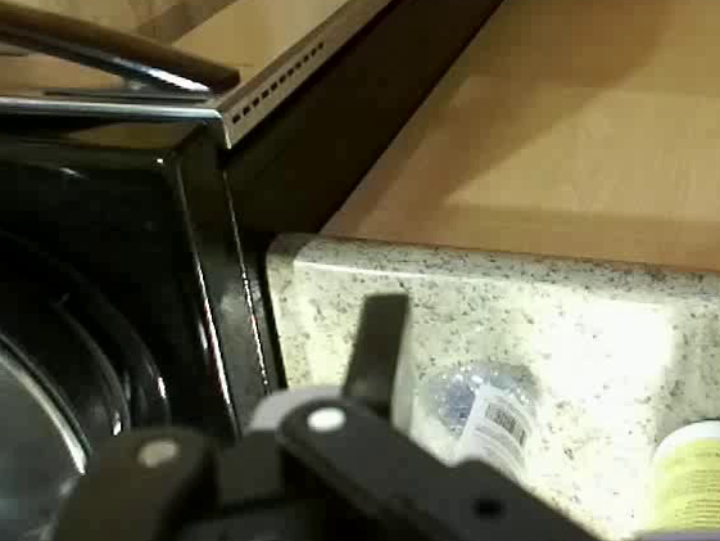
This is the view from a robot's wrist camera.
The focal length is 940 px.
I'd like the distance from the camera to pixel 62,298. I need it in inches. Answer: 23.3 inches
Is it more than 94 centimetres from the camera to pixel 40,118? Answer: no
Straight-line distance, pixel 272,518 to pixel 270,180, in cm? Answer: 49.7 centimetres
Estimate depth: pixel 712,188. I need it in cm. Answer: 67.0 centimetres
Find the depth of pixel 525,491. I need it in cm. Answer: 9.4 centimetres
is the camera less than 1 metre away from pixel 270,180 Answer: yes
